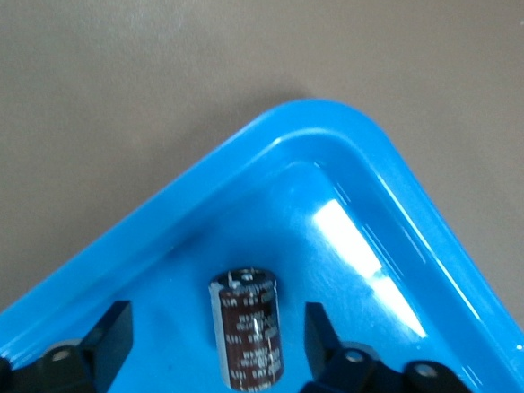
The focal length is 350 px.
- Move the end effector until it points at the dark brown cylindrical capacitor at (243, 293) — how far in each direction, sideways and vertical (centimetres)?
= right by 1.2; up by 2.3
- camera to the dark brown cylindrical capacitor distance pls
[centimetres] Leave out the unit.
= 14.4
